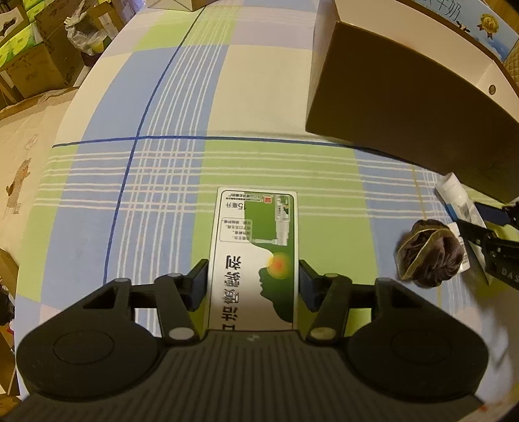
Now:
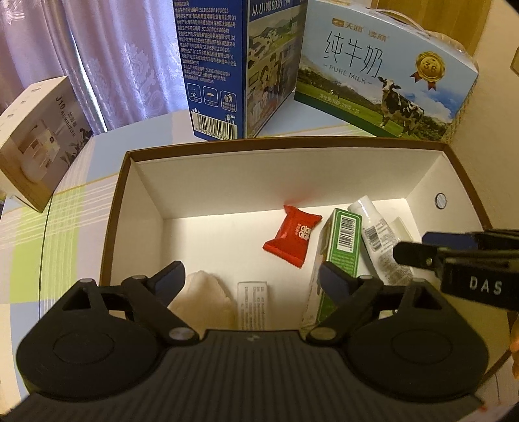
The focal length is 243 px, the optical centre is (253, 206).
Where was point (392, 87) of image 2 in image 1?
[465, 29]
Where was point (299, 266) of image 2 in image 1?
hidden
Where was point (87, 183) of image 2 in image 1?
[244, 5]
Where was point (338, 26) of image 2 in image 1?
out of view
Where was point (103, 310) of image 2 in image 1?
on the gripper
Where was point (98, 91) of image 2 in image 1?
out of view
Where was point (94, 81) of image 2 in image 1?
out of view
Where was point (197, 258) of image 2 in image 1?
hidden
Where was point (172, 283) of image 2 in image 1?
on the gripper
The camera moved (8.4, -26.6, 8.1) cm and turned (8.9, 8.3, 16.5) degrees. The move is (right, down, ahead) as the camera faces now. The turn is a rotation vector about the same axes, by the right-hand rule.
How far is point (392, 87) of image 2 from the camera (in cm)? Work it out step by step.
Match in image 1: (465, 29)
Lens distortion: too large to triangulate
Depth ~ 29.3 cm
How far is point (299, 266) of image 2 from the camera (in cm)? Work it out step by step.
Match in image 1: hidden, so can't triangulate
Depth ~ 25.2 cm
